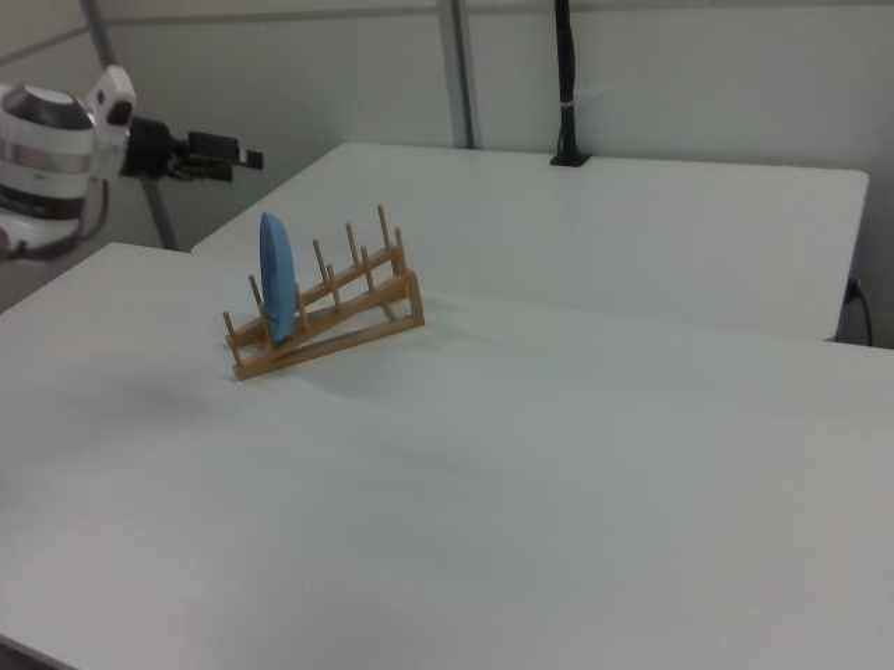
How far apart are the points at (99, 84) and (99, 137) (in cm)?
6.7
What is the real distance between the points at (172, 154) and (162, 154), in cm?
1.2
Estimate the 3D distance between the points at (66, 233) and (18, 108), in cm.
13.5
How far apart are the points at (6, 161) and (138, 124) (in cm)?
18.9
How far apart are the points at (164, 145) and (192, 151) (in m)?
0.04
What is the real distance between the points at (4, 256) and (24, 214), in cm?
6.4
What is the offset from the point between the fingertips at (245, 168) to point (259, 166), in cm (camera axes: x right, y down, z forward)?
2.8, 0.6, -4.2
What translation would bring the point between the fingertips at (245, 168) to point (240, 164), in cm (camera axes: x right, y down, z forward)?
0.8, 0.6, -5.7
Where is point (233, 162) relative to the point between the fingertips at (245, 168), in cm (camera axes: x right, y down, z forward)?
0.3, 0.7, -7.0
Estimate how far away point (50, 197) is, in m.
0.88
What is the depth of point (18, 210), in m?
0.87
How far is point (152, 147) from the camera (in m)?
1.02
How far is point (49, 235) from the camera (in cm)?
89.4
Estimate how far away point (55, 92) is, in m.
0.91
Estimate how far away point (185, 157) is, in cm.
104.3
